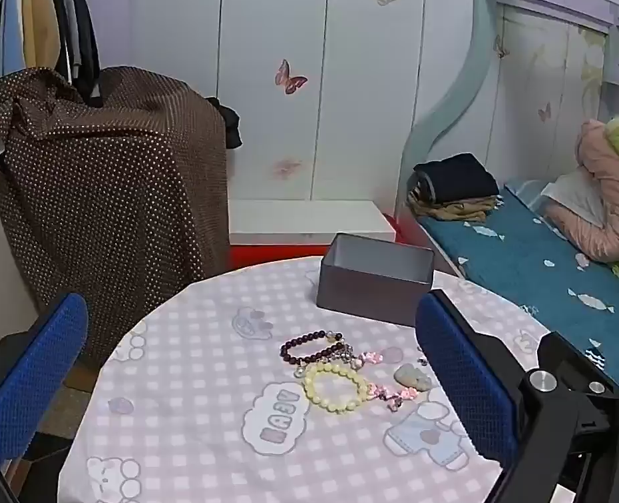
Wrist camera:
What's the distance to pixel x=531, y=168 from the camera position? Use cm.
175.3
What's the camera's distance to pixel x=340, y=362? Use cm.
45.5
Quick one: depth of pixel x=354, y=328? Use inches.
20.1
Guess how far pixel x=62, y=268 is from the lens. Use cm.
89.1
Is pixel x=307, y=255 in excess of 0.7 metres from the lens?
Yes.
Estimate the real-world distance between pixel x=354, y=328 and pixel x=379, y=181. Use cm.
126.5
